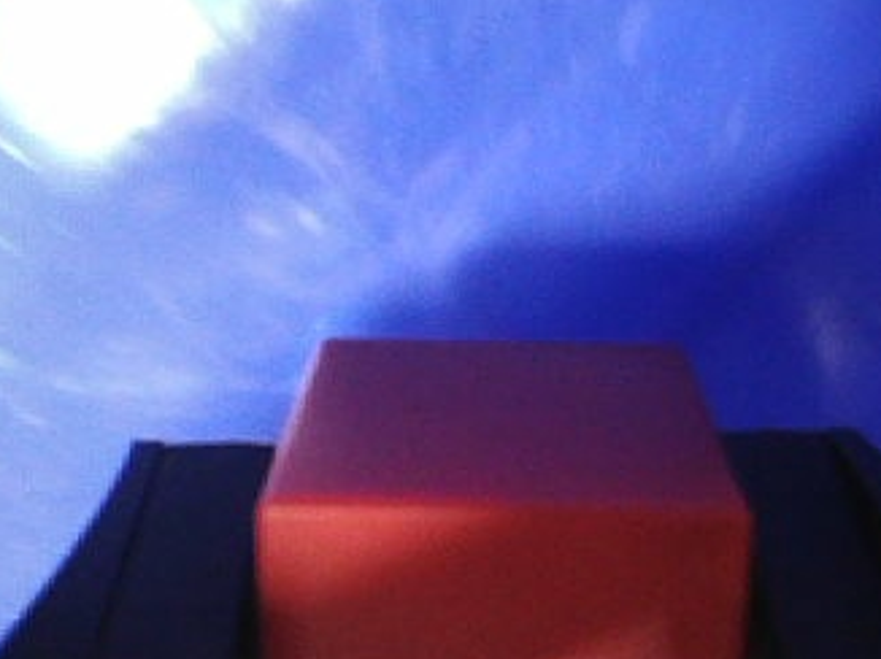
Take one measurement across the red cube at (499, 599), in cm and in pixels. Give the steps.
Real size ≈ 3.3 cm
Edges: (260, 599), (744, 599)
Size in the image = 744 − 260 = 484 px
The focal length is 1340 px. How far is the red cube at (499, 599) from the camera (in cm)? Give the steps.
Distance from the camera = focal length × real size ÷ size in the image = 1340 × 3.3 ÷ 484 = 9.1 cm
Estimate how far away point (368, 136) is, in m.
0.142
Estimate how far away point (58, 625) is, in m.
0.085
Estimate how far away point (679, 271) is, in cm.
14.5
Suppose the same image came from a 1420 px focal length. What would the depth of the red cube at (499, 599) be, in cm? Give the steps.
Distance from the camera = focal length × real size ÷ size in the image = 1420 × 3.3 ÷ 484 = 9.7 cm
